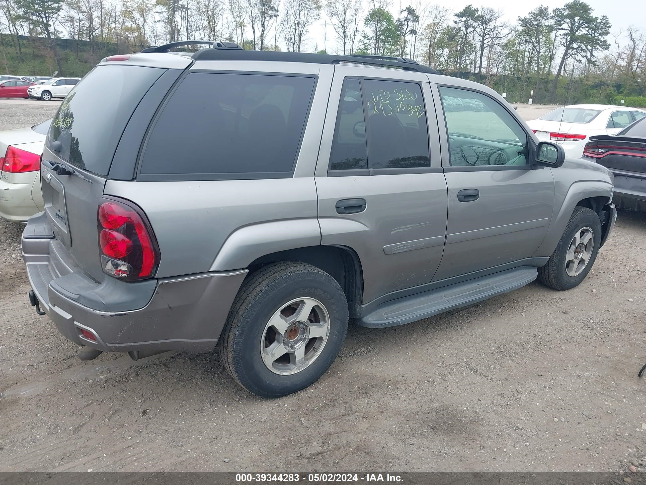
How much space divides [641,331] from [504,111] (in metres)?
2.12

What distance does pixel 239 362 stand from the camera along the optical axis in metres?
2.76

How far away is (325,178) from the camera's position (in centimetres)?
291

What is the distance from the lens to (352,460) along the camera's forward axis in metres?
2.56

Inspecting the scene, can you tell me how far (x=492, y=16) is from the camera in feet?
156

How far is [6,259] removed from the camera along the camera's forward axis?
202 inches

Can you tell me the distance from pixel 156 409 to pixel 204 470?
0.62 meters

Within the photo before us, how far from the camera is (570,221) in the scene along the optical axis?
4.49 metres

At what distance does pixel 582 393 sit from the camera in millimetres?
3188

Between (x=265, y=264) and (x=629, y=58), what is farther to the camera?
(x=629, y=58)

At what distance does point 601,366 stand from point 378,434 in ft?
6.01

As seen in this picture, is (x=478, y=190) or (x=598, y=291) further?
(x=598, y=291)

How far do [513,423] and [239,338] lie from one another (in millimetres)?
1643

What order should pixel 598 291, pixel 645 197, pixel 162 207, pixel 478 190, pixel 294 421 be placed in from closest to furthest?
1. pixel 162 207
2. pixel 294 421
3. pixel 478 190
4. pixel 598 291
5. pixel 645 197

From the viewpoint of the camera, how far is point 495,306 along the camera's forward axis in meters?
4.49

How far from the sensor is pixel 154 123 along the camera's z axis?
96.6 inches

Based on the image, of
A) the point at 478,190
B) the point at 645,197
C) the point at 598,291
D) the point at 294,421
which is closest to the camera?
the point at 294,421

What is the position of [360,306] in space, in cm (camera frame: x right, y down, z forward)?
(25, 43, 334)

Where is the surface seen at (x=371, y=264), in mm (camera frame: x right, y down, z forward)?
(306, 138, 3186)

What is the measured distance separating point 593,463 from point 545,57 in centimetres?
5448

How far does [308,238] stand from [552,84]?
50.4 metres

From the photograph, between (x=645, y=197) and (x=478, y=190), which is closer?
(x=478, y=190)

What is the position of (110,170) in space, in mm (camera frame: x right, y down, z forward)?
(-1034, -352, 2428)
